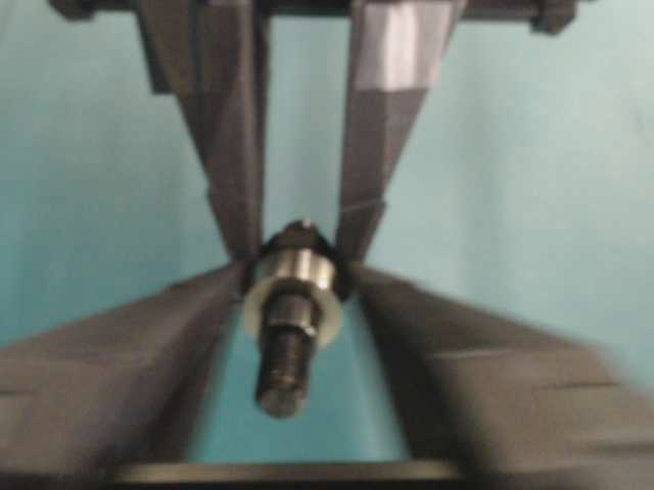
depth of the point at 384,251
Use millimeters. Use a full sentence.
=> The camera is separated from the point at 384,251 by 288 millimeters.
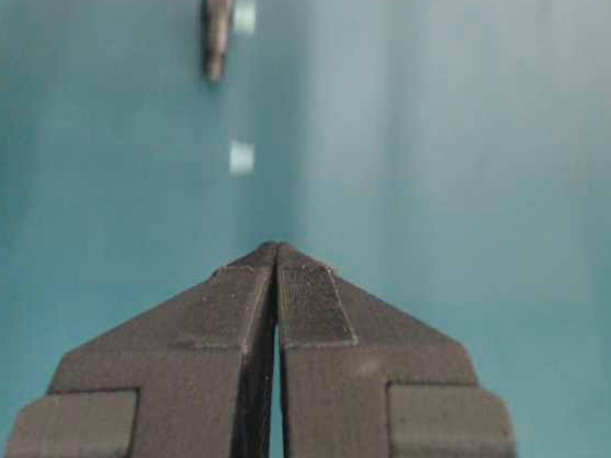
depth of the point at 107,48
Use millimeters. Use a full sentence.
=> The camera is separated from the point at 107,48 by 381 millimeters.
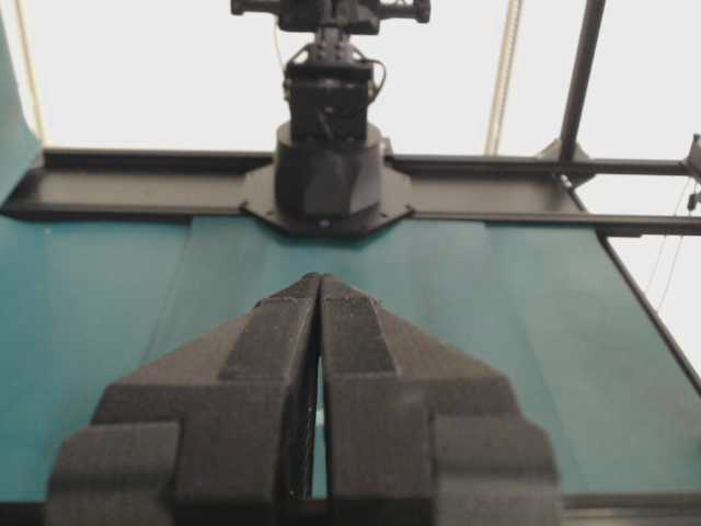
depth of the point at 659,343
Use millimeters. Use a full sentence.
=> The camera is separated from the point at 659,343 by 596 millimeters.
